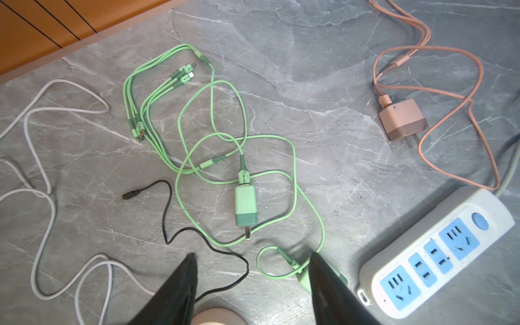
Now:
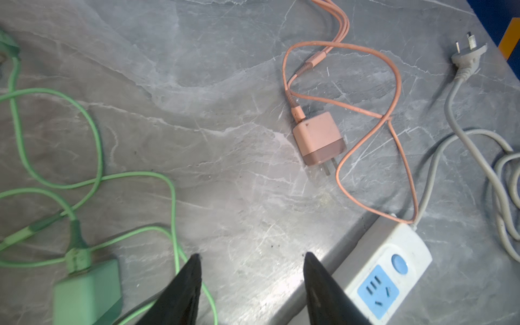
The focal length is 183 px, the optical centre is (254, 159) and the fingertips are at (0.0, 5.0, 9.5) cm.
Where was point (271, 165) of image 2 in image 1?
[360, 138]
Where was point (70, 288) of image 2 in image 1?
[245, 189]
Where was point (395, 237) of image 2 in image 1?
[475, 198]
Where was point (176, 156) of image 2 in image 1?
[292, 127]
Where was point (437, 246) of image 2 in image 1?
out of view
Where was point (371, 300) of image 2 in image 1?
[452, 244]
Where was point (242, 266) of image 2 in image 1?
[337, 208]
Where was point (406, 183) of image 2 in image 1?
[487, 163]
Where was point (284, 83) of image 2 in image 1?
[374, 78]
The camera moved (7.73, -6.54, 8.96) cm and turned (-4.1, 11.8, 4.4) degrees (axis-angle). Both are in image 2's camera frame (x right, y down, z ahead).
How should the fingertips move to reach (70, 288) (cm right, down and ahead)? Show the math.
Match in image 1: (245, 189)
Lens distortion: small
With the camera's turn undone = (245, 189) rotated by (4.1, -11.8, -4.4) degrees = (208, 178)
Parallax in x = 208 - 70 = 138 px
Pixels from centre = 208 - 254 = -46 px
Depth = (focal length * move right - pixels from centre * move ahead) / parallax = (183 * 7.73 - (-46) * 8.96) / 138 = (1414.59 - (-412.16)) / 138 = 1826.75 / 138 = 13.2 cm
Right of the camera ≈ -13.4 cm
Down from the camera ≈ 8.8 cm
From the fingertips = (right, down, depth) - fingertips = (-13.4, 8.8, 13.2) - (0.0, 5.0, 9.5) = (-13.4, 3.8, 3.7) cm
Is that point where the fingertips would close? no
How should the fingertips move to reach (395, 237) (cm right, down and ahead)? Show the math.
Match in image 1: (475, 198)
Lens distortion: small
With the camera's turn undone = (475, 198) rotated by (4.1, -11.8, -4.4) degrees = (400, 166)
Parallax in y = 166 - 237 = -71 px
Pixels from centre = 166 - 159 = 7 px
Depth = (focal length * move down - pixels from centre * move ahead) / parallax = (183 * (-6.54) - 7 * 8.96) / (-71) = (-1196.82 - 62.72) / (-71) = -1259.54 / (-71) = 17.7 cm
Right of the camera ≈ 13.7 cm
Down from the camera ≈ 7.1 cm
From the fingertips = (right, down, depth) - fingertips = (13.7, 7.1, 17.7) - (0.0, 5.0, 9.5) = (13.7, 2.1, 8.2) cm
Is that point where the fingertips would close? no
